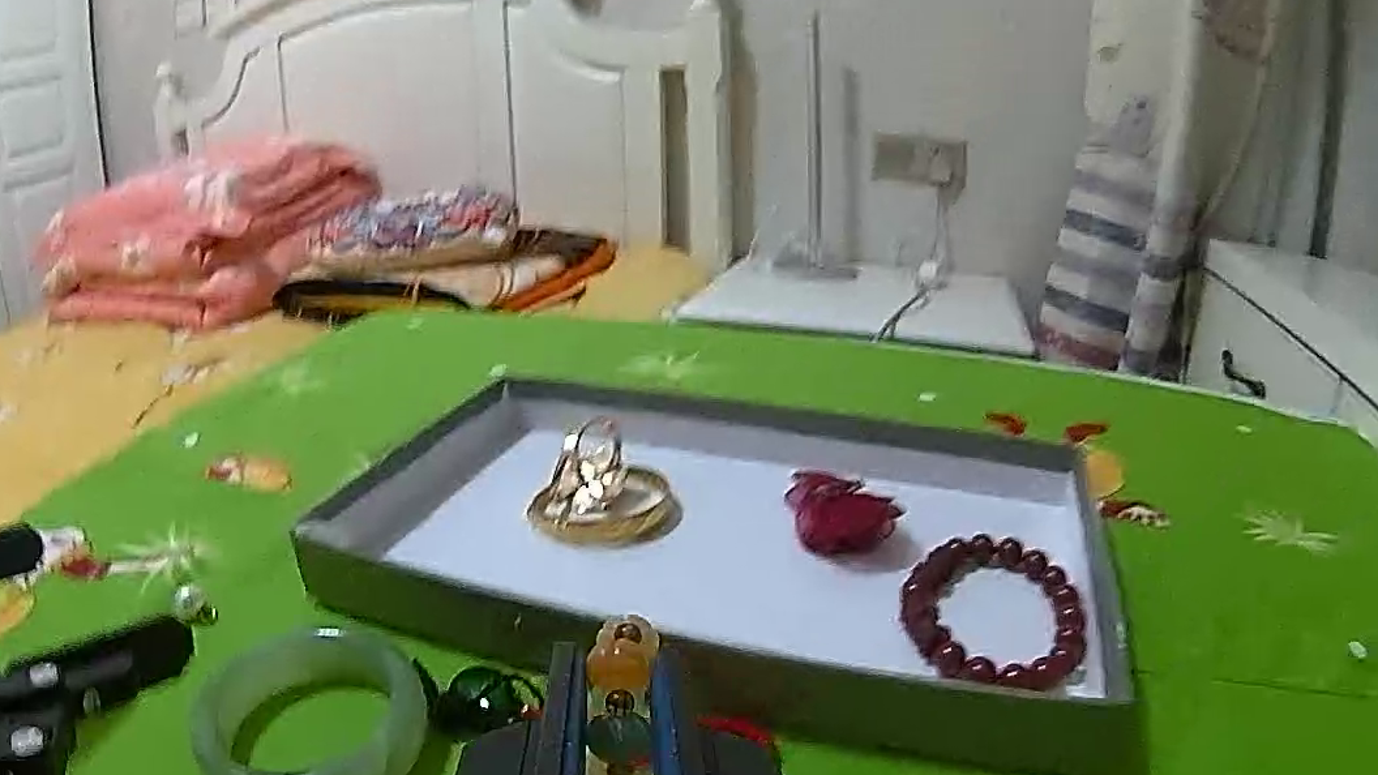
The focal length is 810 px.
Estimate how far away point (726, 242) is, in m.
1.461
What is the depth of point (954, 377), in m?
0.477
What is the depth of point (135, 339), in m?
1.306
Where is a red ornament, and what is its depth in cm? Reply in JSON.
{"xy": [835, 516], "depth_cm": 30.1}
